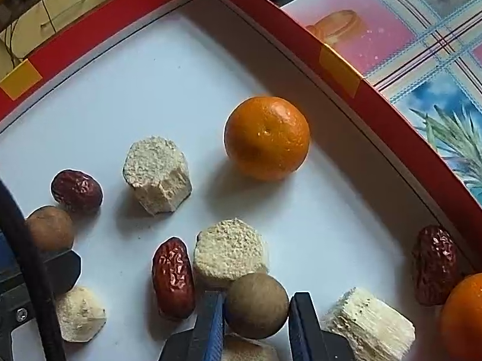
In the camera image, which way does the gripper travel when it goes straight from the cut pale chunk near [156, 167] over to the small brown round fruit near [258, 303]: right or left?
Right
If the cut pale chunk near [156, 167] were pulled directly toward the small brown round fruit near [258, 303], would it move to the left or right in the image?
Right
If your eyes travel down the frame, which of the small brown round fruit near [258, 303] or the cut pale chunk near [156, 167] is the final one they meet?
The small brown round fruit
